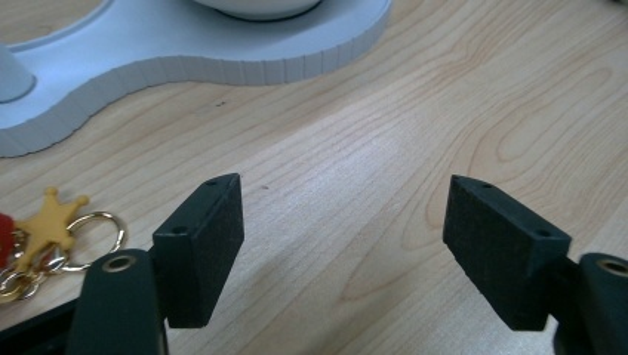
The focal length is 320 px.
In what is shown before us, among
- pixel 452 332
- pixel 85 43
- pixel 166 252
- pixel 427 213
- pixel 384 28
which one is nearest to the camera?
pixel 166 252

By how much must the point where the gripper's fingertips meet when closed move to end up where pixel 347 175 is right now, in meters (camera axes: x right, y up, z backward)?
(0.005, 0.009, -0.028)

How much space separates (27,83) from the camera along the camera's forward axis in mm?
141

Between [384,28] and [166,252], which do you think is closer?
[166,252]

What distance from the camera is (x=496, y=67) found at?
0.181 m

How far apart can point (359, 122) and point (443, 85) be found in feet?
0.180

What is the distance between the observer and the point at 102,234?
0.124 m

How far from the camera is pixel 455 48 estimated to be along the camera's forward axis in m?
0.189

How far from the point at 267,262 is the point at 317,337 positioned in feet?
0.104

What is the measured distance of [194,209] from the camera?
7.6 cm

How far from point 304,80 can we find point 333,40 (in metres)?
0.026

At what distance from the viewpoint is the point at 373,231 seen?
12.8 centimetres

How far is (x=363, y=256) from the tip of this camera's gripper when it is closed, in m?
0.026

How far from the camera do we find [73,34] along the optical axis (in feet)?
0.540

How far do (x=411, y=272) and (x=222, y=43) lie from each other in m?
0.139

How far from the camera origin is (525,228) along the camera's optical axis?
0.067 m

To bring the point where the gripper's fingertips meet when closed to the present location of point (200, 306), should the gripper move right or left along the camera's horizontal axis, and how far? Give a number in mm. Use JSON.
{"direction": "left", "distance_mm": 34}

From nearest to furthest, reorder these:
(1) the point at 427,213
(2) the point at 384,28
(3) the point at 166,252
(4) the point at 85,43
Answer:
(3) the point at 166,252, (1) the point at 427,213, (4) the point at 85,43, (2) the point at 384,28

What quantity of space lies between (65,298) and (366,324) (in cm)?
10.5

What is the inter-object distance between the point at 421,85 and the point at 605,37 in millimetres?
132

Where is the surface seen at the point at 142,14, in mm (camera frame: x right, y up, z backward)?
(-94, 90, -174)

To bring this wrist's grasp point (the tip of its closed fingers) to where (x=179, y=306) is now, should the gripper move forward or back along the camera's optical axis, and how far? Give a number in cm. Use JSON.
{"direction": "back", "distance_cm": 4.5}

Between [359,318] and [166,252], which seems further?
[359,318]

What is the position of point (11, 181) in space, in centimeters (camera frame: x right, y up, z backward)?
(-12.8, -0.1, -13.4)

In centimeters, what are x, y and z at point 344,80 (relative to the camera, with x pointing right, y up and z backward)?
(1.6, 5.2, -17.1)

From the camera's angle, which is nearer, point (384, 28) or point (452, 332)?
point (452, 332)

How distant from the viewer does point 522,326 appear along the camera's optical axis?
0.069 metres
